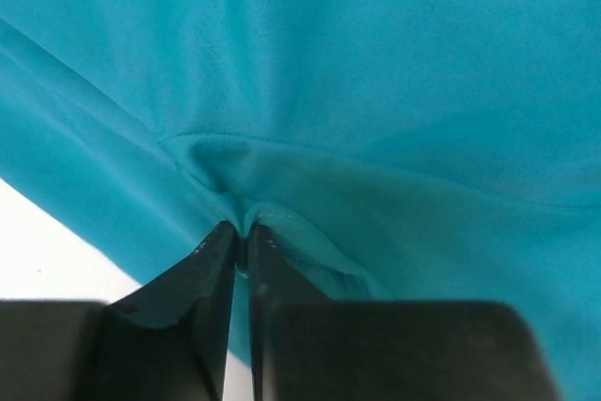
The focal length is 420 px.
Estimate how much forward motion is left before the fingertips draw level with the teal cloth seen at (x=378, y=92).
2.8 cm.
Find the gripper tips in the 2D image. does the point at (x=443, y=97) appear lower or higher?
Higher.
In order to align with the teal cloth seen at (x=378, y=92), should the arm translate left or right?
Right.
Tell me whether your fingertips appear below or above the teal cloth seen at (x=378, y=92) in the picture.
Below.
